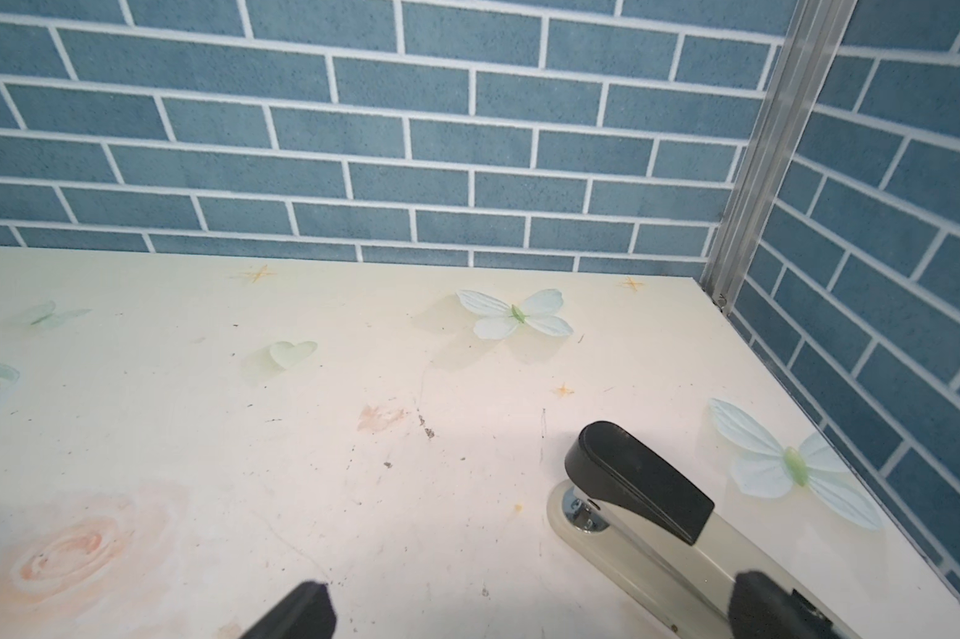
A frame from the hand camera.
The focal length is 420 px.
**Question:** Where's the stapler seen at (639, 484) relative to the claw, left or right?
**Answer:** right

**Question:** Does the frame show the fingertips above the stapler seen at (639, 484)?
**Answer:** no

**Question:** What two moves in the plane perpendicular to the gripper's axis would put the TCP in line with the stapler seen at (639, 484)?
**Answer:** 5.1 centimetres to the right; 4.0 centimetres down

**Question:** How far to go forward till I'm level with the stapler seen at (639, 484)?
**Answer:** 7.5 centimetres

